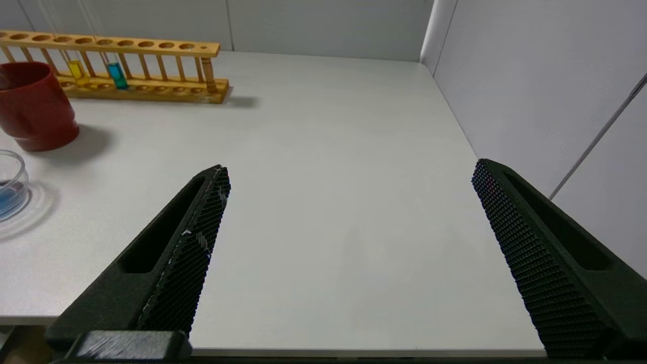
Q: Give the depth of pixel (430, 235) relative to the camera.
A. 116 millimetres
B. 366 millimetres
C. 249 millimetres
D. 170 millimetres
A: B
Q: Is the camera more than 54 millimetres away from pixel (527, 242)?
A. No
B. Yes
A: B
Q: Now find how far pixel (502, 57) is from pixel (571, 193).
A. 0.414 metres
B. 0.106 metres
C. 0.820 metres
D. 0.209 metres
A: D
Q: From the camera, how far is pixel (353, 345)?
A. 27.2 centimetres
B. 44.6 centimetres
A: A
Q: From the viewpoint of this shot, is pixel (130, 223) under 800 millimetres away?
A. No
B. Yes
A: B
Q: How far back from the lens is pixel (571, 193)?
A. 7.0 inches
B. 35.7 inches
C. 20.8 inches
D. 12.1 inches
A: D
